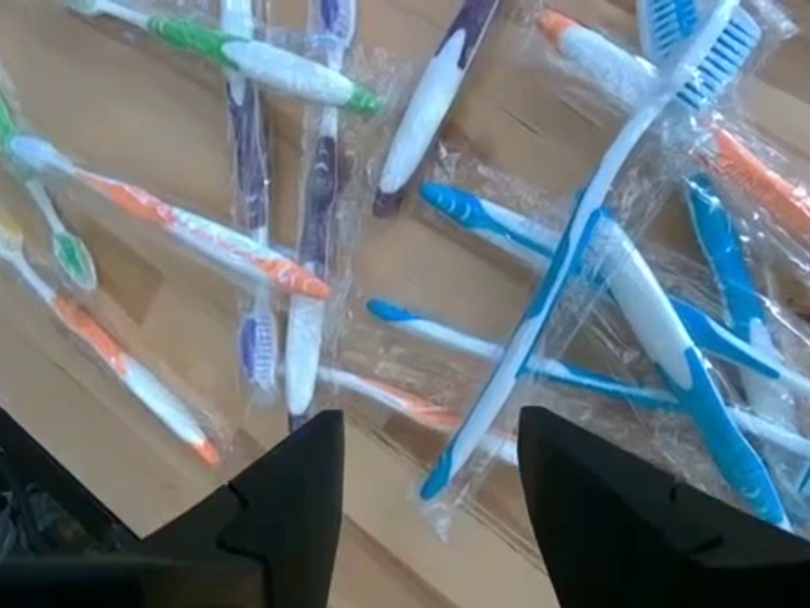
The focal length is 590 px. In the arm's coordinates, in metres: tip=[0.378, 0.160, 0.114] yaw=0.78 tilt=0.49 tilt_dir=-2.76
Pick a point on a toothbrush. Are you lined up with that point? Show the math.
Toothbrush: pixel (286, 71)
Spot straight below the gripper: (546, 337)
Offset right in the picture ~ -0.097 m
Offset up in the picture ~ 0.092 m
Picture right, in the arm's axes = (cos(yaw), sin(yaw)) = (cos(0.78), sin(0.78)) = (0.711, 0.703)
Picture up, in the arm's axes = (-sin(yaw), cos(yaw)) = (-0.703, 0.711)
Move = offset right * picture right + offset up * picture up = -0.097 * (0.711, 0.703) + 0.092 * (-0.703, 0.711) = (-0.134, -0.003) m
Target = tip + move = (0.378, 0.160) + (-0.134, -0.003) = (0.244, 0.157) m
Length of the move = sqrt((-0.134)**2 + (-0.003)**2) = 0.134 m
Lined up (within 0.02 m)? 0.134 >= 0.02, so no
